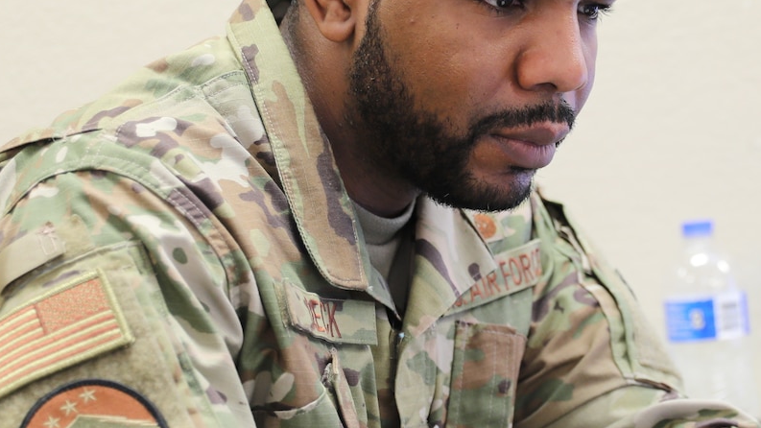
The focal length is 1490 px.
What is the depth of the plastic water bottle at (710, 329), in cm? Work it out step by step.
Opposite edges: (698, 220), (714, 399)
Physical span ≈ 21.5 cm
Span in pixels = √((714 − 698)² + (399 − 220)²) = 180 px
Depth = focal length × physical span ÷ span in pixels = 1490 × 21.5 ÷ 180 = 178.0 cm
